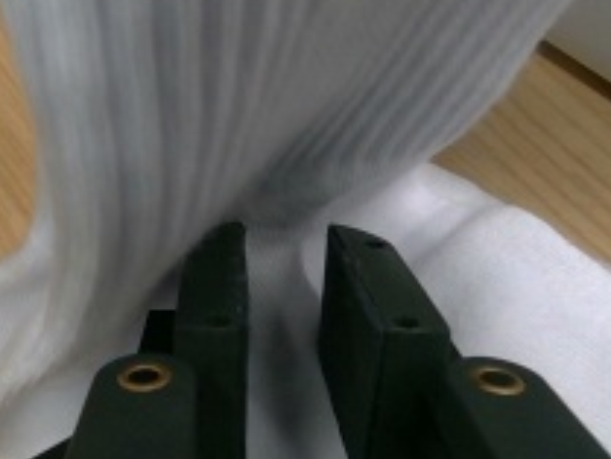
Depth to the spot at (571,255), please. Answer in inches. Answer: Approximately 4.2 inches.
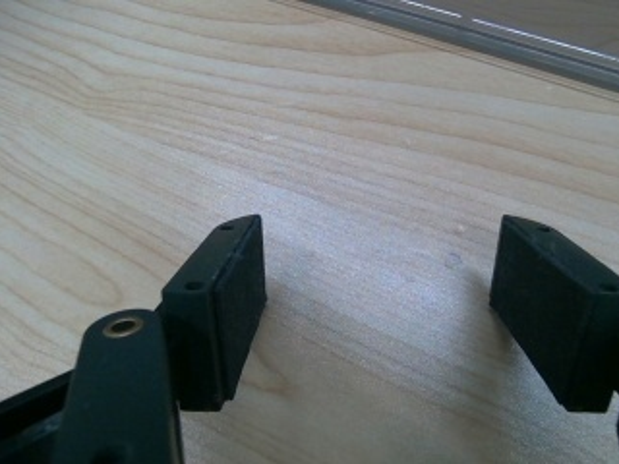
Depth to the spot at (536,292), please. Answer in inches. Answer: Approximately 2.9 inches.
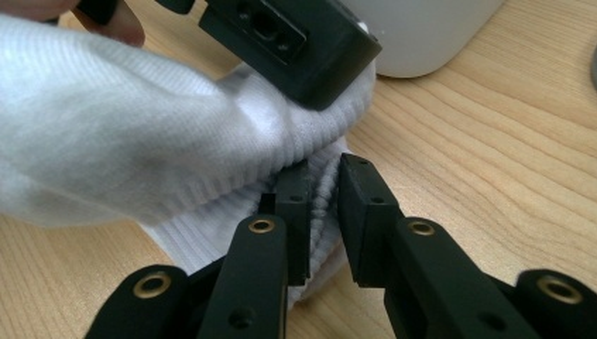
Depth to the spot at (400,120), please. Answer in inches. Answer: Approximately 5.5 inches.
